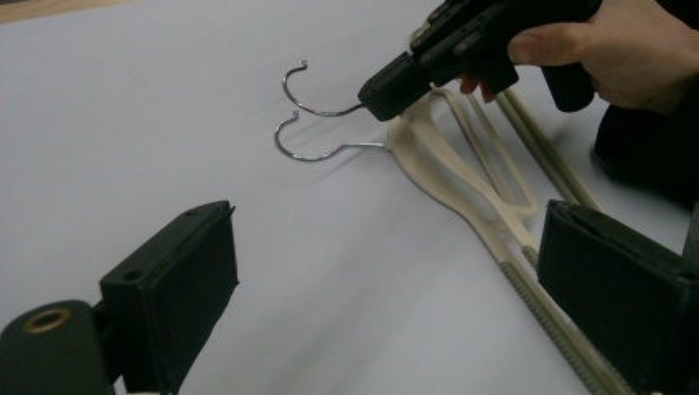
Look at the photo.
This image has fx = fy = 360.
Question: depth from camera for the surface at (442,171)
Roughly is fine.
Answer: The depth of the surface at (442,171) is 25 centimeters.

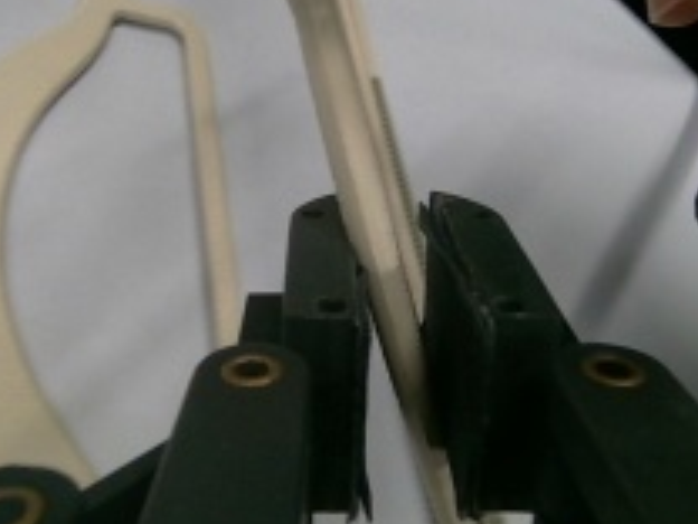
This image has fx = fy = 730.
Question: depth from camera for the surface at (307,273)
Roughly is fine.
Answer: The depth of the surface at (307,273) is 9 centimeters.

